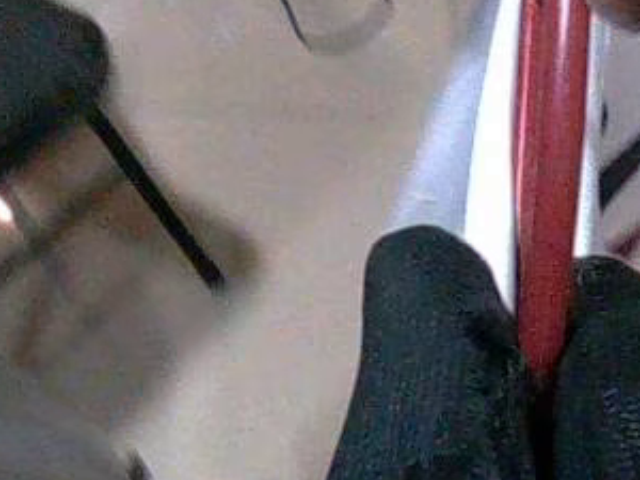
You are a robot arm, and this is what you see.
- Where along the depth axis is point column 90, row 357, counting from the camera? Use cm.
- roughly 97.9 cm
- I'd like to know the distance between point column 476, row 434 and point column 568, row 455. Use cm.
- roughly 0.8 cm
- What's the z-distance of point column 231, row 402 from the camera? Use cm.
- roughly 93.7 cm
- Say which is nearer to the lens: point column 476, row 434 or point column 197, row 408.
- point column 476, row 434
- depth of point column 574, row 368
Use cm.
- roughly 7.2 cm
